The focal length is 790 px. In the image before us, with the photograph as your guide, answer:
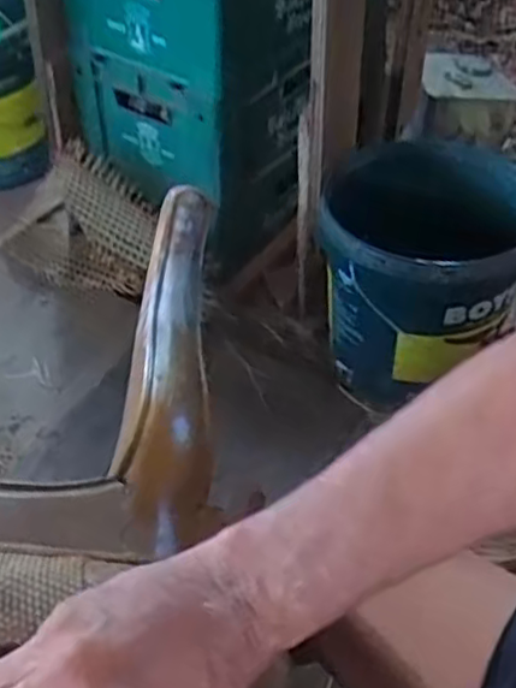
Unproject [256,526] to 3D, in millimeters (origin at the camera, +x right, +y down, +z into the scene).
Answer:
(-1, 82, 354)

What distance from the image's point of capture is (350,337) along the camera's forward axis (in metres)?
1.152

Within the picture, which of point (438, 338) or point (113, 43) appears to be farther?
point (113, 43)

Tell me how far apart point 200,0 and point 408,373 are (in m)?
0.600

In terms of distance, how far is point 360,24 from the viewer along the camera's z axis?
45.05 inches

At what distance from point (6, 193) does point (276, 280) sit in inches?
25.86

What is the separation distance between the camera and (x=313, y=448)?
1.177m

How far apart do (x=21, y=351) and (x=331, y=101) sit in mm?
655

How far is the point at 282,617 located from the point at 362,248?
75.3cm

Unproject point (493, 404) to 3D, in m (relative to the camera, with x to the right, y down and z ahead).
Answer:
(0.101, 0.026, 0.340)

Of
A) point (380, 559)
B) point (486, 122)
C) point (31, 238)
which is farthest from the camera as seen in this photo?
point (486, 122)

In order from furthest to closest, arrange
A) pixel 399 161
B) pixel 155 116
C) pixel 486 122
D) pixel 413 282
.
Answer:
pixel 486 122 > pixel 155 116 > pixel 399 161 > pixel 413 282

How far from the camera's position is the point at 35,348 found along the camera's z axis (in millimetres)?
1310

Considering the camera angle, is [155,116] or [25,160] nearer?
[155,116]

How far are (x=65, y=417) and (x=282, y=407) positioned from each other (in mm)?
335

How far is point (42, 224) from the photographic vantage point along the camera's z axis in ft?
4.978

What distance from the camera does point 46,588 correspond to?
0.430 meters

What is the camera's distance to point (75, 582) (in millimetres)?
439

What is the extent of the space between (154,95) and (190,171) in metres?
0.140

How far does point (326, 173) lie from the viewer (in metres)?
1.138

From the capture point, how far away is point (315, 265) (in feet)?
4.224

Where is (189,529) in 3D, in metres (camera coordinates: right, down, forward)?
(-0.046, 0.124, 0.524)

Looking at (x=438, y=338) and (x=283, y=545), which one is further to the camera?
(x=438, y=338)
